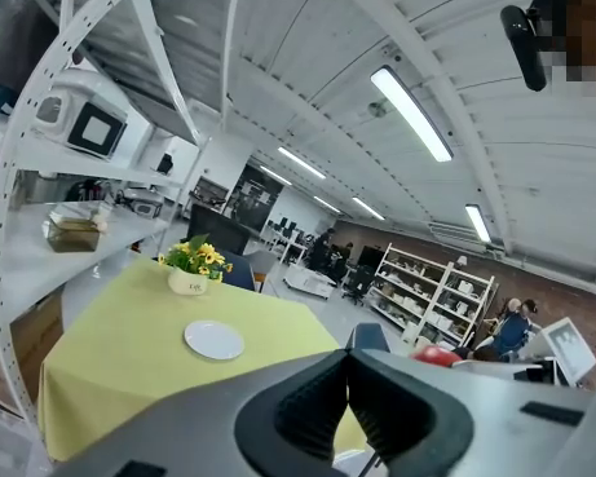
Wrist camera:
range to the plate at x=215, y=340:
0.46 metres
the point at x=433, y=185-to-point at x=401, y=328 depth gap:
1.05 metres
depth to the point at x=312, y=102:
2.76 metres
